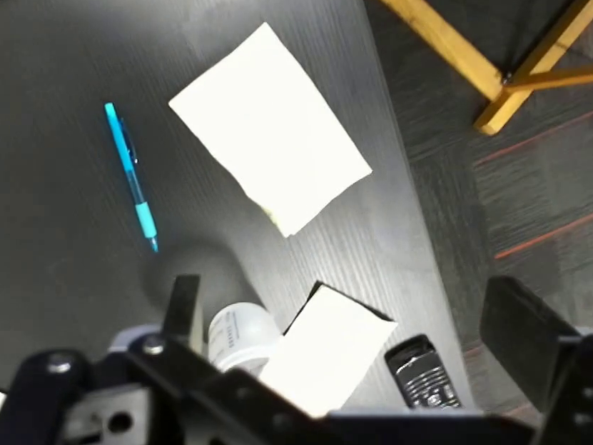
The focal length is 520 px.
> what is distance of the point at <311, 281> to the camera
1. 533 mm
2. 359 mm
1
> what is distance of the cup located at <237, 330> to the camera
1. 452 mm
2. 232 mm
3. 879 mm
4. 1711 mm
1
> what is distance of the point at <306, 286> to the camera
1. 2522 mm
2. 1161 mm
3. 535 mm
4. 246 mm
3
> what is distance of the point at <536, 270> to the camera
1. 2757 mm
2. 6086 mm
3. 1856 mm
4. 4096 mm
3
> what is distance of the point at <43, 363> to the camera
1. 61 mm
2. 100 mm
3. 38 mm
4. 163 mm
2
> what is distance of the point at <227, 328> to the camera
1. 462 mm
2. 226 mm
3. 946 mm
1
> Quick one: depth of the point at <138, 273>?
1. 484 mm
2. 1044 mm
1
